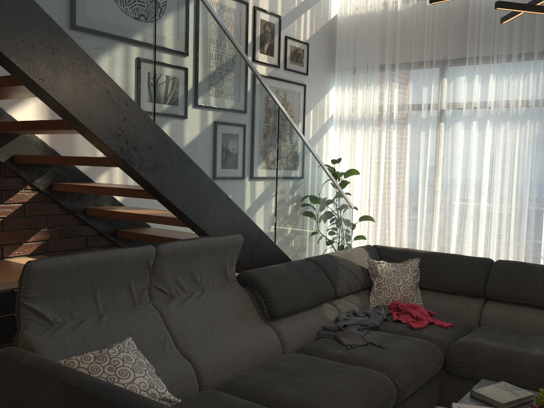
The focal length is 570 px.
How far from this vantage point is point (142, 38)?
2796mm

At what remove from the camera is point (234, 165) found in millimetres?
3397

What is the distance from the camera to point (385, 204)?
5985 millimetres

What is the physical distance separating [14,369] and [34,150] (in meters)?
1.90

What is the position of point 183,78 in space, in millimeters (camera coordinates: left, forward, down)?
(466, 3031, -662)

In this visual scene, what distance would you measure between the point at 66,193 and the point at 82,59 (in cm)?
153

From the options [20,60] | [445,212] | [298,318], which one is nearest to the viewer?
[20,60]

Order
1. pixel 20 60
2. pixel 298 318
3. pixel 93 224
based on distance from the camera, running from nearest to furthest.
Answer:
1. pixel 20 60
2. pixel 298 318
3. pixel 93 224

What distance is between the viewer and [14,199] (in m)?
3.55

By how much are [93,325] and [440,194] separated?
4.05 meters

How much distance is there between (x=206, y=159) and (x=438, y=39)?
3396 millimetres

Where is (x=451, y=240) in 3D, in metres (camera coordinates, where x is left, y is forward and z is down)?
(-1.82, 5.67, 0.37)

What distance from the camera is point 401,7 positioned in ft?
18.8

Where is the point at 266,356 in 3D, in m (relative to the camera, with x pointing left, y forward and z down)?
(0.03, 2.95, 0.80)

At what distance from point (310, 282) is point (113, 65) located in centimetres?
169

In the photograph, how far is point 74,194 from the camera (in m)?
3.86

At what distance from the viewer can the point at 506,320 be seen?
362 centimetres

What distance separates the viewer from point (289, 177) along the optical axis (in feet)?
12.7

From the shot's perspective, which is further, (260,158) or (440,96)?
(440,96)

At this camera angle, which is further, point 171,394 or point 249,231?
point 249,231

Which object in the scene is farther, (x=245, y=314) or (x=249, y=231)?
(x=249, y=231)

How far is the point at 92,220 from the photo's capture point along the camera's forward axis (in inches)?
157

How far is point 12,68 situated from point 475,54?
173 inches
